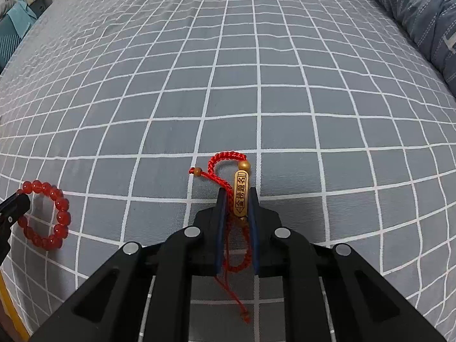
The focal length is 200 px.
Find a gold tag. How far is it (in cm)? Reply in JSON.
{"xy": [242, 176], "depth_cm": 11.8}
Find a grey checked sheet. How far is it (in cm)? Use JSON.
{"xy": [172, 60], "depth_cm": 21.7}
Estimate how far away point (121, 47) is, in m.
0.24
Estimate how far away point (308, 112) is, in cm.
17.2
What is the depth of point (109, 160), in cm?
14.9
